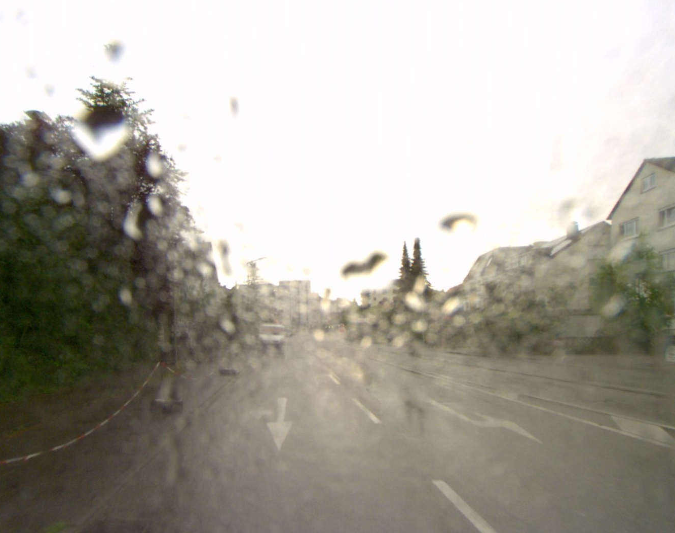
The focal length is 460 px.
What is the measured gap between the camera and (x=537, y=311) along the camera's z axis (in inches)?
1370

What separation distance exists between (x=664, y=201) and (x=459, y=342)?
54.5ft

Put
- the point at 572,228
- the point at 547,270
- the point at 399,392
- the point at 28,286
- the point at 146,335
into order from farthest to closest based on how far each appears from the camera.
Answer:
the point at 572,228
the point at 547,270
the point at 146,335
the point at 399,392
the point at 28,286

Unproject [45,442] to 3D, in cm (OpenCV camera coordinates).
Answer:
(-458, 271, 645)

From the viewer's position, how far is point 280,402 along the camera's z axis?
35.2ft

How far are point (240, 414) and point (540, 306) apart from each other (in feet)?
102

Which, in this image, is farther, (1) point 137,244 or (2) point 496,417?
(1) point 137,244

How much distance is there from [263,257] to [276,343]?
45.2 feet

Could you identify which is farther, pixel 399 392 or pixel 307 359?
pixel 307 359

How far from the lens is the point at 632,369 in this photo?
17.6 m

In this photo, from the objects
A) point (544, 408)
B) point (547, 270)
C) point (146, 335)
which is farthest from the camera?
point (547, 270)

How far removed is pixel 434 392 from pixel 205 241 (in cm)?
3938

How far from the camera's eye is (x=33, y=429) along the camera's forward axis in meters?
6.97

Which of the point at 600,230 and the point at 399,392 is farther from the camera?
the point at 600,230

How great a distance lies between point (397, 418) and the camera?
28.2 feet

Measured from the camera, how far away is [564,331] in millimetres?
31955

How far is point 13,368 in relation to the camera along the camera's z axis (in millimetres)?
9503

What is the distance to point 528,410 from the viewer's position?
30.4 ft

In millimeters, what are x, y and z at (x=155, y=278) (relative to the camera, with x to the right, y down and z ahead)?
(-6735, 464, 16399)

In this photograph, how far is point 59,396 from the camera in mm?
10657

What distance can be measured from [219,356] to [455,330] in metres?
27.9

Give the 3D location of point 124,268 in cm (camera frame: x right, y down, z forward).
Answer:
(-646, 7, 1341)

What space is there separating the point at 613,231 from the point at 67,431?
47.8 m
